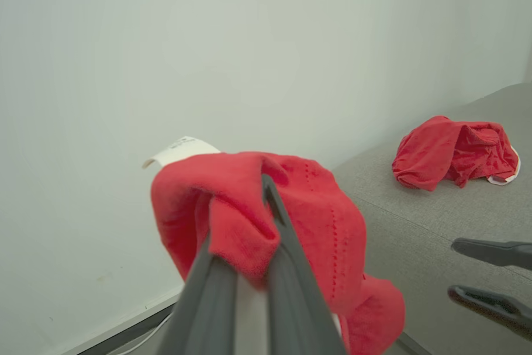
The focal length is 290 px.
Report the longest visible dimension of the red cloth at (458, 151).
[A] 31cm
[B] 52cm
[C] 19cm
C
